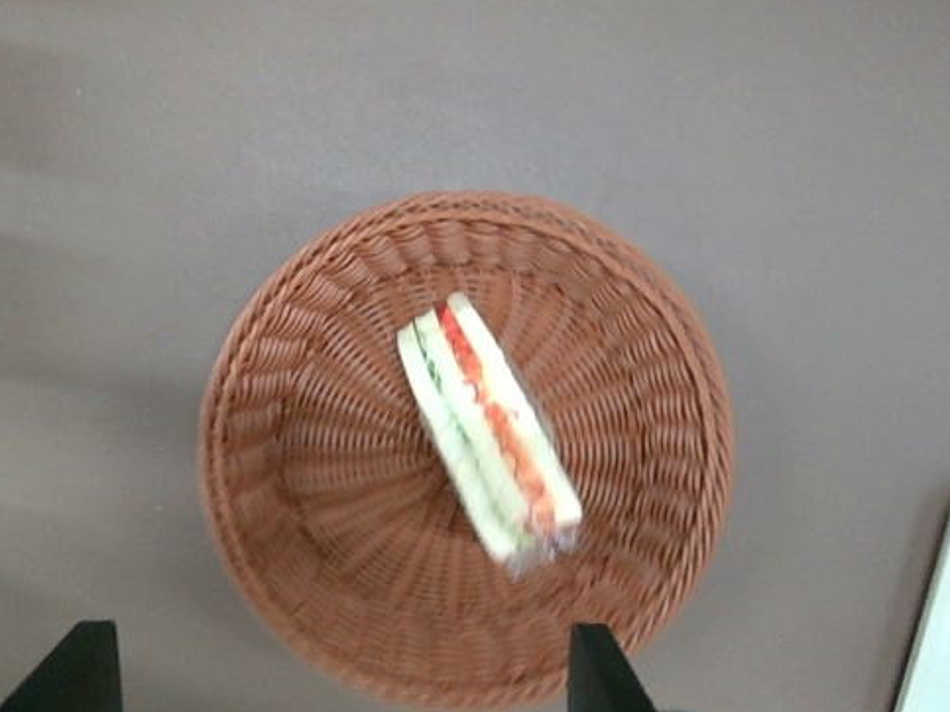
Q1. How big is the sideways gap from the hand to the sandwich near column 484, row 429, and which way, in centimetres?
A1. Around 5.1 centimetres to the right.

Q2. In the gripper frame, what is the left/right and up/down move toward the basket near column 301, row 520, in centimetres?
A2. It's 5.0 centimetres to the left and 7.7 centimetres down in the gripper's frame.

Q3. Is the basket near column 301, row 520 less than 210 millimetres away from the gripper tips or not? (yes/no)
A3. No

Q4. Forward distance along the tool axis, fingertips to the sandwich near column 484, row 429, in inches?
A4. Around 8.3 inches forward.

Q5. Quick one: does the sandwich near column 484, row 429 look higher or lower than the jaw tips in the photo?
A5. In the photo, the sandwich near column 484, row 429 appears higher than the jaw tips.

